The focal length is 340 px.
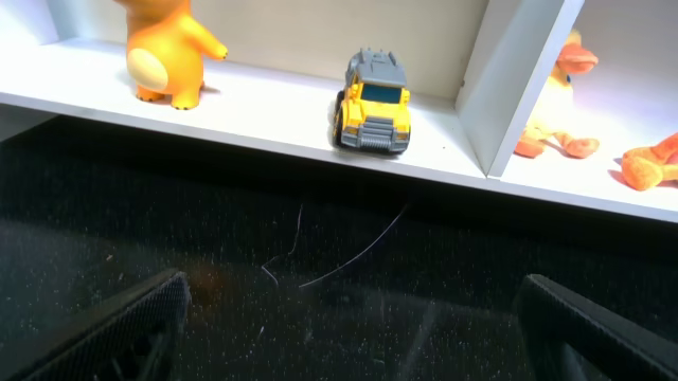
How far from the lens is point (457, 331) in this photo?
0.876ft

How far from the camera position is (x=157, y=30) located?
0.292 metres

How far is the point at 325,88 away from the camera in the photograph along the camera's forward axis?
16.75 inches

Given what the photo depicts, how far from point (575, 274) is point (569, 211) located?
12.6cm

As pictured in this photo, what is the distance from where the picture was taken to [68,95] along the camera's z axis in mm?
317

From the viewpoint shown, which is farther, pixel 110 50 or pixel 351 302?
pixel 110 50

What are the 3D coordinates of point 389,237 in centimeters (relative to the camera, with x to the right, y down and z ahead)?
(5.7, 4.7, 34.9)

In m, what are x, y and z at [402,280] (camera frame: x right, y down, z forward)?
(0.061, 0.079, 0.303)

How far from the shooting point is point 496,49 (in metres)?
0.325

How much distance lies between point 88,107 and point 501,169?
366mm

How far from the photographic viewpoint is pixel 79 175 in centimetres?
36.8

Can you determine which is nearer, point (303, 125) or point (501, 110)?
point (501, 110)

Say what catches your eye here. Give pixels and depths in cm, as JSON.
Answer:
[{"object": "yellow toy truck", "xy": [375, 103], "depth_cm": 28.1}]

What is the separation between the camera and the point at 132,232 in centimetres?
30.9

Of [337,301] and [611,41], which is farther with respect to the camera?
[611,41]

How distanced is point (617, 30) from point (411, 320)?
0.386 m

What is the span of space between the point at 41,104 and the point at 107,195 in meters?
0.098

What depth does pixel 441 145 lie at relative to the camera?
334 mm
